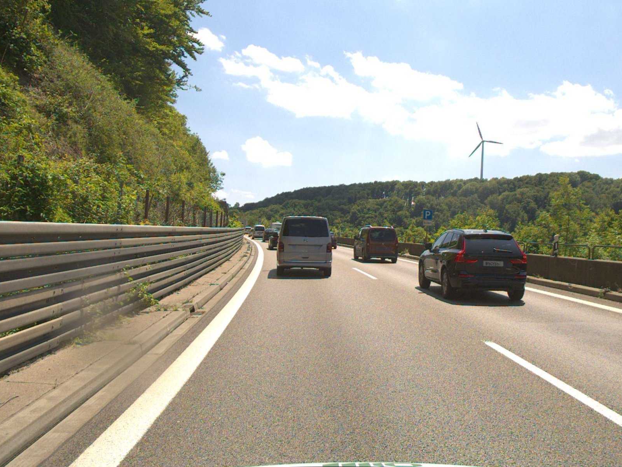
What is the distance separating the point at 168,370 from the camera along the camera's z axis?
22.4ft

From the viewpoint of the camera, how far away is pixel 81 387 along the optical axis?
5.77 m

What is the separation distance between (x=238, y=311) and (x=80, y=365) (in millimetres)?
5389

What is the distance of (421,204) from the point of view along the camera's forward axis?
38.2 m

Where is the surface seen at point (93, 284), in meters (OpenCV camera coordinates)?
(-2.76, 0.62, 8.10)

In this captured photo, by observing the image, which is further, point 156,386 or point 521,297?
point 521,297

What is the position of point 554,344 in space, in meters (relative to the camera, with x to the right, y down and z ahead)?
(3.45, 1.49, 8.75)

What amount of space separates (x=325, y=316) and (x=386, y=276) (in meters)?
10.8

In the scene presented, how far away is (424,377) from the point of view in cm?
662

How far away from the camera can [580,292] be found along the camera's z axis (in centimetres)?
1655

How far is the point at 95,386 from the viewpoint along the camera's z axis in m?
5.99

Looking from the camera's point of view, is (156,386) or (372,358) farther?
(372,358)

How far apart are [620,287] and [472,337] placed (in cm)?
842

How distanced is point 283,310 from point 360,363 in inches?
191

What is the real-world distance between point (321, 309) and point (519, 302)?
16.3 feet

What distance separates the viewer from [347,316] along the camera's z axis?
1126 cm

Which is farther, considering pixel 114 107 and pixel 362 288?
pixel 114 107

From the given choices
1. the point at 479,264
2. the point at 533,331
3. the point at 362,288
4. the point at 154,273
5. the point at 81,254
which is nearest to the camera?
the point at 81,254

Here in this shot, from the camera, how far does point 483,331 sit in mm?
9874

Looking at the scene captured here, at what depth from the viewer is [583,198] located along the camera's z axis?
2934 centimetres

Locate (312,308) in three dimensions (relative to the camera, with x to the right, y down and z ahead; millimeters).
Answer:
(35, 1419, 12409)

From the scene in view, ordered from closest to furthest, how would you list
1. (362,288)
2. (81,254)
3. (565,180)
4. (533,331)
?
(81,254) < (533,331) < (362,288) < (565,180)

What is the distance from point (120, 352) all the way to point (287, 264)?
42.3 ft
